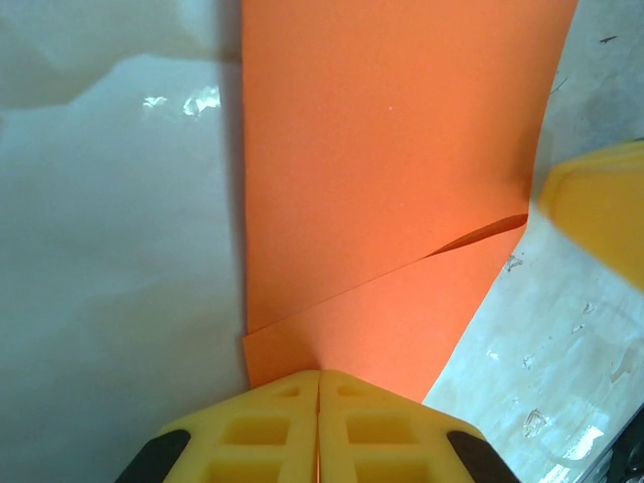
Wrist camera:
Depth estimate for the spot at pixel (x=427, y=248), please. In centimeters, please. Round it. 10 cm
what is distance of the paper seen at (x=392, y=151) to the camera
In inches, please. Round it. 3 in
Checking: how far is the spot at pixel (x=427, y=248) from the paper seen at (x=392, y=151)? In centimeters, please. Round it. 3 cm
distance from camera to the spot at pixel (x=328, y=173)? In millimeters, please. 79 mm
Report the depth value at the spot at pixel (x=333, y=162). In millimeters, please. 79 mm
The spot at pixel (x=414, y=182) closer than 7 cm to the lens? no
